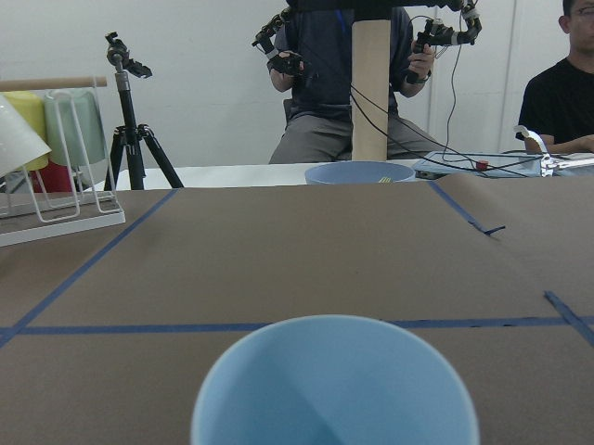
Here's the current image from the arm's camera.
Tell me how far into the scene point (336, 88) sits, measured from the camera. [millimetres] 1609 millimetres.
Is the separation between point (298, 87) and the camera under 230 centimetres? yes
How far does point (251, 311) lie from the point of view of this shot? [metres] It's about 0.334 metres away.
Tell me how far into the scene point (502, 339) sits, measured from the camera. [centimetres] Around 28.6 centimetres.
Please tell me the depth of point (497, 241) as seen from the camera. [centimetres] Estimated at 44.1 centimetres.
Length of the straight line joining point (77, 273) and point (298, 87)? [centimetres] 139.6 centimetres
